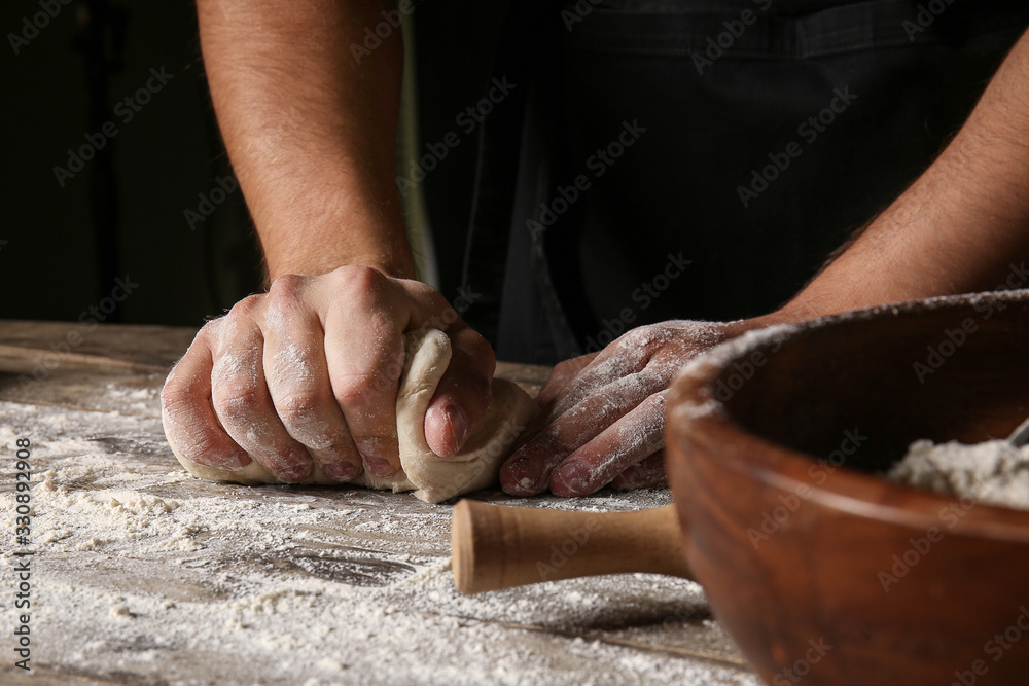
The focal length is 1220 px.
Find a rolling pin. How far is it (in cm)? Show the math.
Pixel: (560, 544)
Endpoints: (451, 546), (681, 542)
Apparent span = sqrt((681 - 451)^2 + (546 - 542)^2) = 230 px
Actual span ≈ 7.4 cm
Depth = focal length * actual span / apparent span = 1220 * 7.4 / 230 = 39.3 cm
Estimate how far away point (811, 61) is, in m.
0.738
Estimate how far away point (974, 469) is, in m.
0.367
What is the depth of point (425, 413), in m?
0.499
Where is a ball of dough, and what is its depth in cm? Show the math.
Pixel: (411, 434)
Endpoints: (188, 471), (534, 409)
Apparent span = sqrt((534 - 188)^2 + (471 - 409)^2) = 352 px
Actual span ≈ 14.6 cm
Depth = focal length * actual span / apparent span = 1220 * 14.6 / 352 = 50.6 cm
